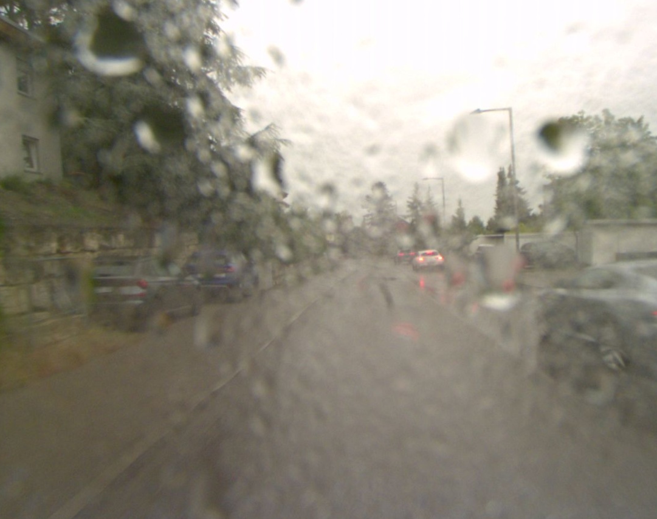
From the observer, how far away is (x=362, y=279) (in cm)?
3237

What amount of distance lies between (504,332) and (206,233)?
48.8 ft

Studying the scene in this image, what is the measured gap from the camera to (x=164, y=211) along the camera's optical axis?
22418 mm

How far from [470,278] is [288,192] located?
46595 mm

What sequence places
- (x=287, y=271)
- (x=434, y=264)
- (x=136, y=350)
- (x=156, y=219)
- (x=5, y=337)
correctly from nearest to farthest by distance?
(x=5, y=337) < (x=136, y=350) < (x=156, y=219) < (x=287, y=271) < (x=434, y=264)

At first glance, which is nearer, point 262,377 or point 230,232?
point 262,377

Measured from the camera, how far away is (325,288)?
24.7m

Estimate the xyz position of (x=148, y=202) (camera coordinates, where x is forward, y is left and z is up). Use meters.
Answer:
(22.19, 7.02, 2.24)

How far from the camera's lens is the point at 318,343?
10.2 metres

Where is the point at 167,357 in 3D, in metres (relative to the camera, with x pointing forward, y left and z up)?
(9.18, 2.60, -1.58)

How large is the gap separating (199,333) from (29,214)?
5.22 m

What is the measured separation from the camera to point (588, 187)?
94.1ft

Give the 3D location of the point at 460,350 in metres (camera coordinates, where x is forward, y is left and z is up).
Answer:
(8.87, -2.16, -1.47)

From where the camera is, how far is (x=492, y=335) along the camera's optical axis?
10.3 meters

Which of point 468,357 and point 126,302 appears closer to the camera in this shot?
point 468,357

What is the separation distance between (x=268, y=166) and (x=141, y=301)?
14.3 m

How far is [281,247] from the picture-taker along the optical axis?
32.0 m

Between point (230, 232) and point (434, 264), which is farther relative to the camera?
point (434, 264)

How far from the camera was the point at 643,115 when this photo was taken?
43.0 metres

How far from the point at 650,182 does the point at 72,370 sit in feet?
108

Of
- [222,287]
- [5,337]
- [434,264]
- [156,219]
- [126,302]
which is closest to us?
[5,337]

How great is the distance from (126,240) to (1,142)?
23.6 ft

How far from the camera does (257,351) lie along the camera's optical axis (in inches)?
376
